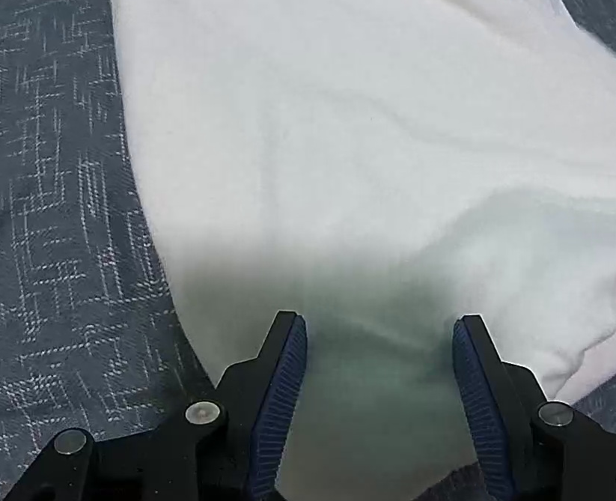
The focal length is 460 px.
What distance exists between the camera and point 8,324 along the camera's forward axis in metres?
0.141

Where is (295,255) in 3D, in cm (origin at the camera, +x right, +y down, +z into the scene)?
(-0.4, 0.2, 14.3)

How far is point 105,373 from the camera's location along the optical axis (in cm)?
15.0

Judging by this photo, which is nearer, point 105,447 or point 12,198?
point 105,447

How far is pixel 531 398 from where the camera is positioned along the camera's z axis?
0.079m

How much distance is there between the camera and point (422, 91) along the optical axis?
164 mm

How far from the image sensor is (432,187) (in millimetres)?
150

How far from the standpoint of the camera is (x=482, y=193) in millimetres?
150

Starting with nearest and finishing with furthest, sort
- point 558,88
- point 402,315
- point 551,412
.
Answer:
point 551,412, point 402,315, point 558,88

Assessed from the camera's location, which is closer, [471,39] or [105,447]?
[105,447]

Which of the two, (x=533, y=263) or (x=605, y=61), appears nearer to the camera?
(x=533, y=263)

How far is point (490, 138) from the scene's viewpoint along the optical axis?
6.22 inches

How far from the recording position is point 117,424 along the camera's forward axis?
0.149 m

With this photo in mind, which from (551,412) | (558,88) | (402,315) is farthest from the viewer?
(558,88)

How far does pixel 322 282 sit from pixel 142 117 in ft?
0.271

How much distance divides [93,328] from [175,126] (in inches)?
3.01

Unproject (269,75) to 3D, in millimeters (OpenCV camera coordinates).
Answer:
(-15, -63, 159)

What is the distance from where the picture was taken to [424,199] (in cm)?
14.8

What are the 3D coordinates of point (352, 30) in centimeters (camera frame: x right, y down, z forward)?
(1.6, -8.8, 17.0)

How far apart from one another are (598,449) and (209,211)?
12.4 cm

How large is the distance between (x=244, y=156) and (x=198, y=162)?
0.050 feet

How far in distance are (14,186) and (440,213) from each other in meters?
0.158

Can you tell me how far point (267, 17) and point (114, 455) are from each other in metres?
0.159
